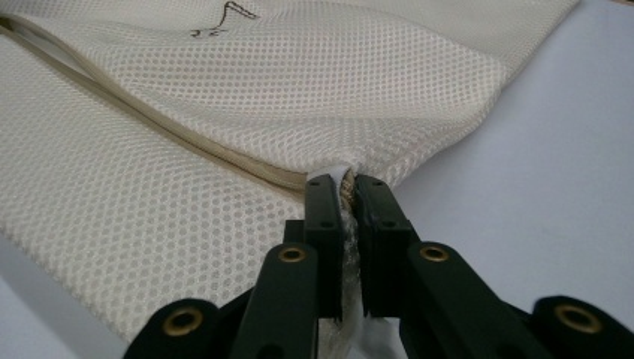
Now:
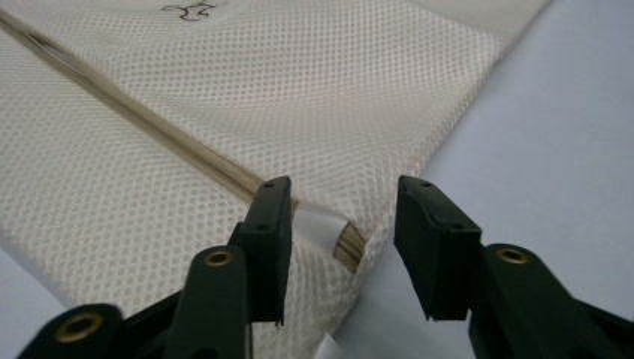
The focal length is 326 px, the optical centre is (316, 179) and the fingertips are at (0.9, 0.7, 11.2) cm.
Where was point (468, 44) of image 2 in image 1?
[475, 68]
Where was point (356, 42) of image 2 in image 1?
[364, 61]
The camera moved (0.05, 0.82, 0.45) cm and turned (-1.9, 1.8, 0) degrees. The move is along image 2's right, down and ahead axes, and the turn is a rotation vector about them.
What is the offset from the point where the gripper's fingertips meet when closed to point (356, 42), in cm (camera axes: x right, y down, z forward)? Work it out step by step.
Match in image 1: (364, 61)
Lens distortion: small
Without the rotation = (364, 61) rotated by (1.9, -1.8, 0) degrees = (354, 49)
Parallax in y = 49 - 42 = 7 px, too small to triangulate
Depth ≈ 21.7 cm
Right of the camera = (x - centre x) * depth / focal length = (356 - 316) * 21.7 / 326 = 2.7 cm
Down from the camera = (y - centre y) * depth / focal length = (42 - 179) * 21.7 / 326 = -9.1 cm
From the fingertips = (right, down, depth) - fingertips = (2.7, -9.1, 21.7) - (0.9, 0.7, 11.2) = (1.8, -9.8, 10.5) cm
Between the fingers? no
